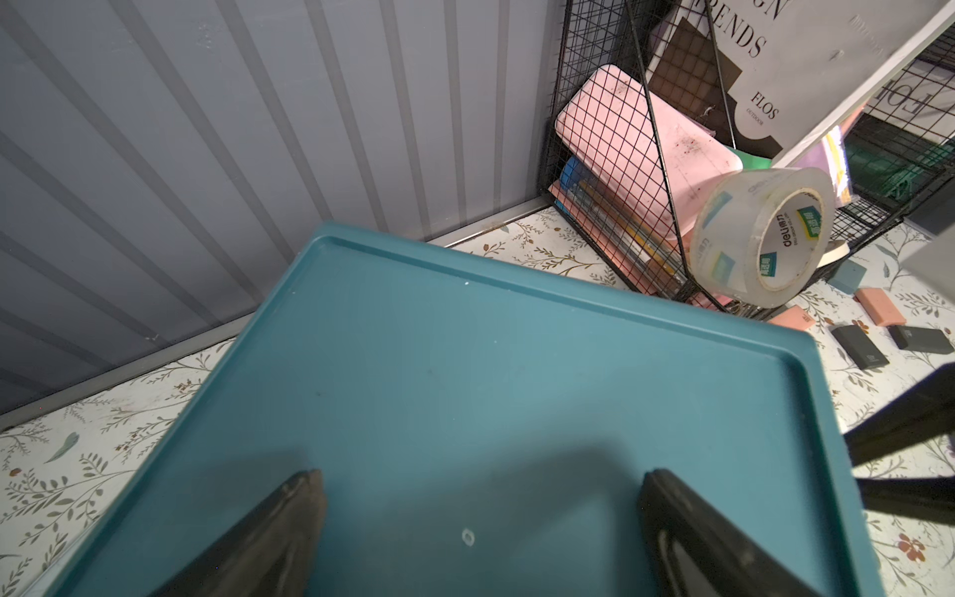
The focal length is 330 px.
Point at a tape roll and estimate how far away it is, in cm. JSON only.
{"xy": [764, 222], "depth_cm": 25.8}
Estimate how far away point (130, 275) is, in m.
0.329
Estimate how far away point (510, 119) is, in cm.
40.4
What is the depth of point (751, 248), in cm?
26.4
